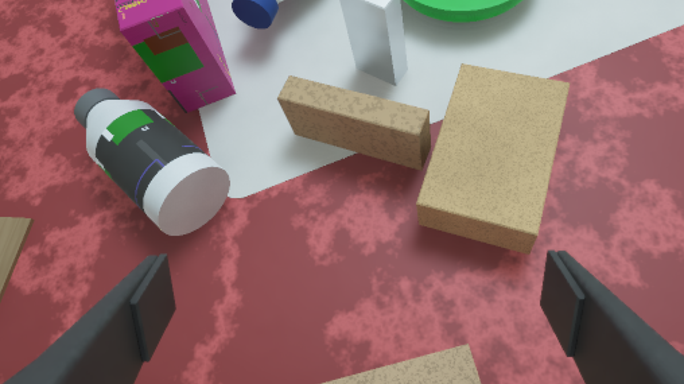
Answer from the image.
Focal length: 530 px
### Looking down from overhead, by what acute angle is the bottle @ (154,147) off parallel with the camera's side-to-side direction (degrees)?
43

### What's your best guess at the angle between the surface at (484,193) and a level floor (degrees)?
0

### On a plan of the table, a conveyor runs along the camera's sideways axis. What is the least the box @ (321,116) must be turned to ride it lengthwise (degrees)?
23

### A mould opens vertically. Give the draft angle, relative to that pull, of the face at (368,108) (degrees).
90

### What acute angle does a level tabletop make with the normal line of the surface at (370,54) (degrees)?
0

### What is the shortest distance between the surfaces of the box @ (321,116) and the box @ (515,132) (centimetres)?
0.7

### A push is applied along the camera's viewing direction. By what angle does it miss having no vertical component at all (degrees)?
63

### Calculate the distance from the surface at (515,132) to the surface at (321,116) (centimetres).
11.3

